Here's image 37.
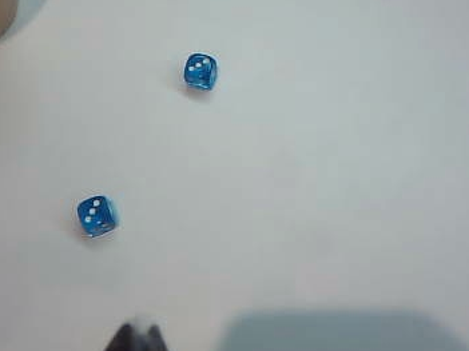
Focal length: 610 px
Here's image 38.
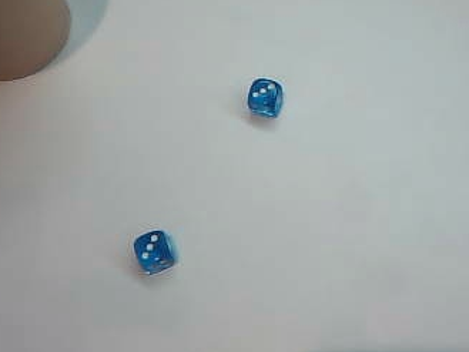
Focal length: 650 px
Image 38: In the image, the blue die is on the left.
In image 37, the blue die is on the left.
